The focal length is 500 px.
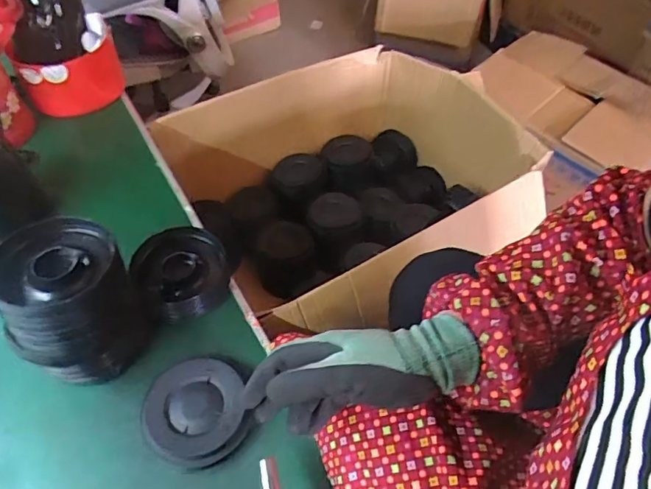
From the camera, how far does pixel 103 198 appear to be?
2.943 ft

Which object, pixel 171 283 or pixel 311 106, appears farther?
pixel 311 106

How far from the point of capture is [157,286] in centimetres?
64.7

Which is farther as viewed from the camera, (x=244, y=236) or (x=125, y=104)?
(x=244, y=236)

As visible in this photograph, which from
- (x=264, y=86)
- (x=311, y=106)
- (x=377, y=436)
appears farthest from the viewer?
(x=311, y=106)

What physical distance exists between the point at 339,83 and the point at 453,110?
273 millimetres

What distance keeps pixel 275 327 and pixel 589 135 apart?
49.24 inches

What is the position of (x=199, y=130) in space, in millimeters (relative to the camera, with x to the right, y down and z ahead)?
(-254, -230, 1008)

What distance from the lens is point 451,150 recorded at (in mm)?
1230

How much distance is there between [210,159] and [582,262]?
2.901ft

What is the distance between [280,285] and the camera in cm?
107.1

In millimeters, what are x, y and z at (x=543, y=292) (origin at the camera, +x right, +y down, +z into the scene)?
(162, 36, 371)

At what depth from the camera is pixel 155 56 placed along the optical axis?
1.492m

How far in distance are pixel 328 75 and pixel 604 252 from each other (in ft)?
2.737

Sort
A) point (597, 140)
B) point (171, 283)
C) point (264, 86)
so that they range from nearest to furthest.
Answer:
1. point (171, 283)
2. point (264, 86)
3. point (597, 140)

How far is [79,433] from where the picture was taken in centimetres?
57.8

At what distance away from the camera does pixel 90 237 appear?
0.548 m

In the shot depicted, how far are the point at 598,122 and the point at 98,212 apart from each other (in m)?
1.400

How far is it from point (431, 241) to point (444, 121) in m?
0.494

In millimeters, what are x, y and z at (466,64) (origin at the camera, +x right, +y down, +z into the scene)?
(668, -853, 2365)

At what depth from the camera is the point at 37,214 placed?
753mm

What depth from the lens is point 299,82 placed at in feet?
3.468

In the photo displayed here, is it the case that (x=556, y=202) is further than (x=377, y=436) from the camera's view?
Yes
